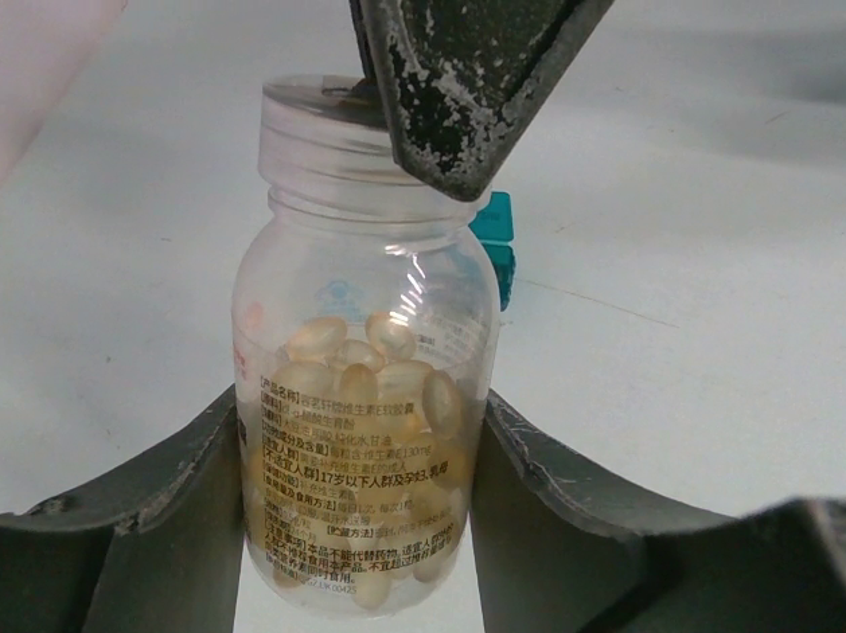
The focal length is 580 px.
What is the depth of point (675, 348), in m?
0.313
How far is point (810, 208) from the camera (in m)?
0.319
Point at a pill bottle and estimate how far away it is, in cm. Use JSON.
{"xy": [366, 289], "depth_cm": 9.3}
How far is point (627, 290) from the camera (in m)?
0.333
